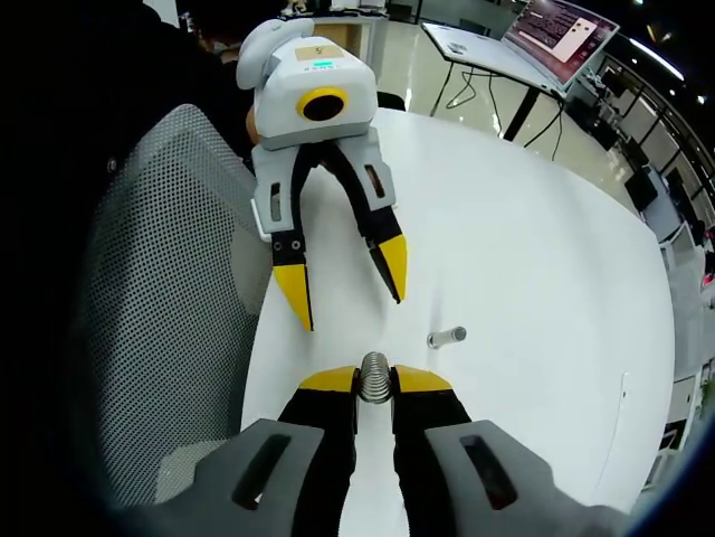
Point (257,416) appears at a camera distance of 7 inches.
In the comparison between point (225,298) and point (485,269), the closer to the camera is point (225,298).
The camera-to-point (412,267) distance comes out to 9 inches.
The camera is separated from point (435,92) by 69 inches.
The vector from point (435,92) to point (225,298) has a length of 95 inches.
